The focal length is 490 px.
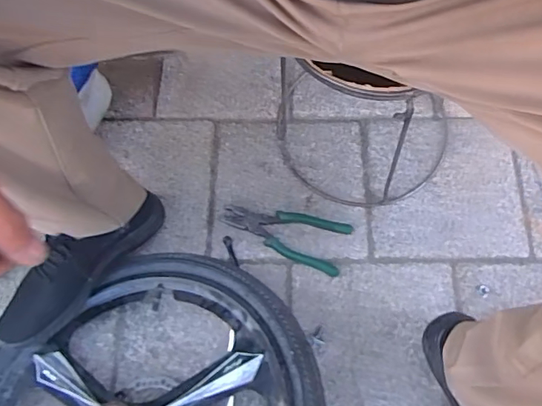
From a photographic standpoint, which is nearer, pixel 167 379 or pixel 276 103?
pixel 167 379

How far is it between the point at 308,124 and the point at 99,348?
18.85 inches

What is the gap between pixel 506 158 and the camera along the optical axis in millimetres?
783

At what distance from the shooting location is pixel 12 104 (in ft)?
1.47

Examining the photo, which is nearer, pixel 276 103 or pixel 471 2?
pixel 471 2

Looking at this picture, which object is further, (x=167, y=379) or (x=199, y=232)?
(x=199, y=232)

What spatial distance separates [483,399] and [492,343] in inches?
2.48

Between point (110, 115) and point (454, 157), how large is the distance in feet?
1.94

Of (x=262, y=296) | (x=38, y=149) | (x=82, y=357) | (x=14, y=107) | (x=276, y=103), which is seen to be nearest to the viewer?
(x=14, y=107)

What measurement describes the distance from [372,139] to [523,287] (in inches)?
12.92

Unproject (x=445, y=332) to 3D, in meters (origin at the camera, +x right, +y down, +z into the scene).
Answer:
(0.227, 0.168, 0.624)

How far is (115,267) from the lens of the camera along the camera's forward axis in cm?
72.6

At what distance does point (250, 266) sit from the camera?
2.480 ft

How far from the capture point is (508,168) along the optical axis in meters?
0.78

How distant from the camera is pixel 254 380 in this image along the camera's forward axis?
61.1cm

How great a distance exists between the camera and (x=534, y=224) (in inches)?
29.43

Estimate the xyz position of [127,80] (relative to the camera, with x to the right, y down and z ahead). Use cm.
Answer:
(-25.5, -21.9, 89.0)

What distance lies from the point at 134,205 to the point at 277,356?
287 mm

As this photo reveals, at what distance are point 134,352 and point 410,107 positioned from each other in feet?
1.89

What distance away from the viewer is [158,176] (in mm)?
812

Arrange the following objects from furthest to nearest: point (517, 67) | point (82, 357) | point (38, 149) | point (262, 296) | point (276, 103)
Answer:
point (276, 103) → point (82, 357) → point (262, 296) → point (38, 149) → point (517, 67)

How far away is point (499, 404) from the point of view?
19.98 inches

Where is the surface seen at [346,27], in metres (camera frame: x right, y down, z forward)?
(0.061, -0.142, 0.393)
